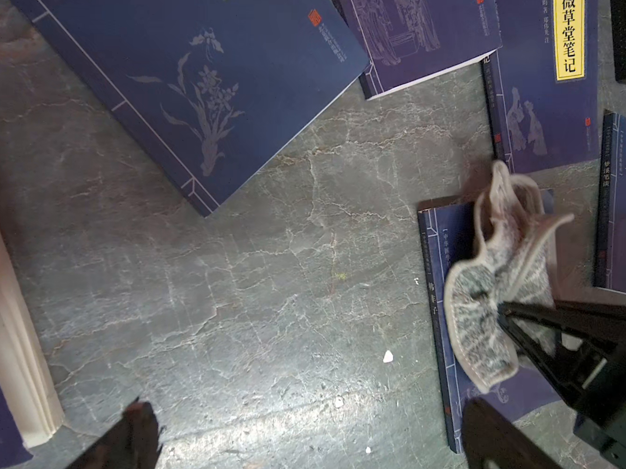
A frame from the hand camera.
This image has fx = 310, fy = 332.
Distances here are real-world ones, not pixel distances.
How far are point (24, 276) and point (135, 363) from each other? 68 mm
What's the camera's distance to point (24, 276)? 155 mm
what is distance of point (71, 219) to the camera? 164 mm
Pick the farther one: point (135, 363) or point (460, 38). point (460, 38)
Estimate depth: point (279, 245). 208 mm
